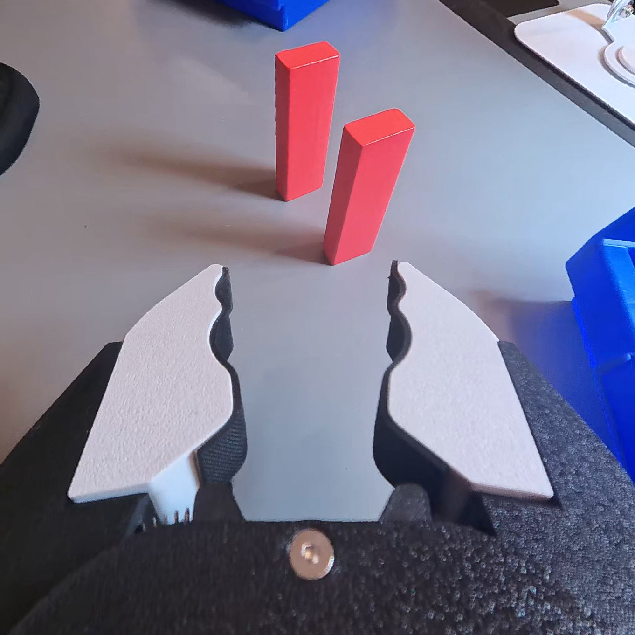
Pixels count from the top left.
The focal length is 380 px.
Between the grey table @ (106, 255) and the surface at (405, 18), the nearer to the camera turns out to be the grey table @ (106, 255).
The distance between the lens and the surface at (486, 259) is 24.2 centimeters.
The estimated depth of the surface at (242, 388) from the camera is 19.4 centimeters.
